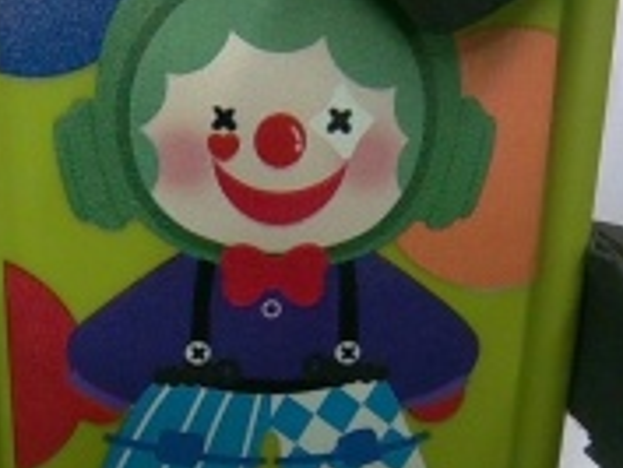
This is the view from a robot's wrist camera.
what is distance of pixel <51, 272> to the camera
7.6 cm
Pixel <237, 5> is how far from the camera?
7.4 cm
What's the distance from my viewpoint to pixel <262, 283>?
7.9 cm
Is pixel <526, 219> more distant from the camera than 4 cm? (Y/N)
Y
